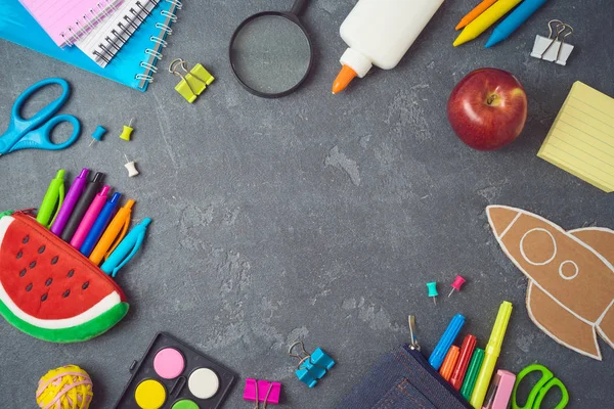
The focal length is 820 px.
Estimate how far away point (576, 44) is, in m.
0.79
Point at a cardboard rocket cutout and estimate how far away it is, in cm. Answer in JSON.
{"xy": [562, 275], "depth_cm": 78.5}
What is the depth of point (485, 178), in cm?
78.8
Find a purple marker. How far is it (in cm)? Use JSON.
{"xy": [70, 202], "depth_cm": 78.2}
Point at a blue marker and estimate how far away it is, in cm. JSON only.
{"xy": [99, 225], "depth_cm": 78.5}
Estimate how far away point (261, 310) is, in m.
0.79
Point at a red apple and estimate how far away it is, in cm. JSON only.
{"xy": [487, 108], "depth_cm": 73.6}
